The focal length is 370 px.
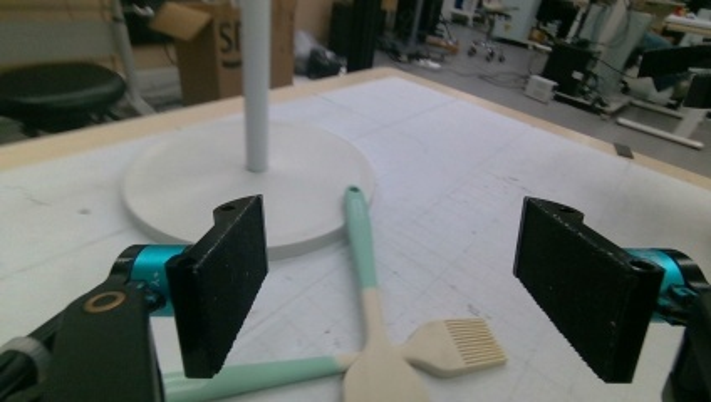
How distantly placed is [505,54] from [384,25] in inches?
55.35

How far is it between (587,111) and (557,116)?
15.36 inches

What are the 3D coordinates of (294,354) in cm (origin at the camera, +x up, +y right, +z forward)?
(-8.2, -3.3, 19.4)

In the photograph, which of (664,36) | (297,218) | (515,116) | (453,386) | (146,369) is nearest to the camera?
(146,369)

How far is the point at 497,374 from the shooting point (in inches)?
7.82

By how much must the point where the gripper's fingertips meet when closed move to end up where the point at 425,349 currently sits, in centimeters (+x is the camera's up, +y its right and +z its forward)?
(-7.4, 2.8, 8.5)

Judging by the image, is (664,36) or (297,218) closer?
(297,218)

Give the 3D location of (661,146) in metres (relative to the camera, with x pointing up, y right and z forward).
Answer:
(0.343, 1.945, 2.295)

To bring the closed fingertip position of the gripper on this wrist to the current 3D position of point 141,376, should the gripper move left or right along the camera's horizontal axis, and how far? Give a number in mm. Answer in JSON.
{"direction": "left", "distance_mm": 37}

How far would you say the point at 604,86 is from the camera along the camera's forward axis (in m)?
2.799

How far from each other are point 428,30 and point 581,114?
164.6cm

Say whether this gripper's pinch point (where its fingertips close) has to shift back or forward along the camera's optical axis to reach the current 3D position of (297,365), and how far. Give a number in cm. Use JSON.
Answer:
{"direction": "forward", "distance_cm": 7.0}

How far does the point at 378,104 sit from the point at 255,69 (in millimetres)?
277

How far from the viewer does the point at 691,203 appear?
0.391 meters

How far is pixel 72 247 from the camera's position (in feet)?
0.777

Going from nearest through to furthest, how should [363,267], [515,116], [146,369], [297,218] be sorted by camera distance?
1. [146,369]
2. [363,267]
3. [297,218]
4. [515,116]

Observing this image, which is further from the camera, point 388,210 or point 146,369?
point 388,210

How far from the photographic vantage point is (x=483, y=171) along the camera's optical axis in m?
0.390

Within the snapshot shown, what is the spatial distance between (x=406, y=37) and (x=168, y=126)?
3355 mm

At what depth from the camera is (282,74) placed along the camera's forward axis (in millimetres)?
1911

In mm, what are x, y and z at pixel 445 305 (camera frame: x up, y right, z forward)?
(-68, 58, 234)

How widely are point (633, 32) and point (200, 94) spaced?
3022 millimetres

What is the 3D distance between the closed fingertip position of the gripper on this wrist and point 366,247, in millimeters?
142

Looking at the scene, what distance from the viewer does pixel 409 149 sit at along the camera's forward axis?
411 millimetres

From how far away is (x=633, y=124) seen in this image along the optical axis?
2540mm

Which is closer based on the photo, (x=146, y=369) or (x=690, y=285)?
(x=146, y=369)

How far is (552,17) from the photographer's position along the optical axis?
429.4 centimetres
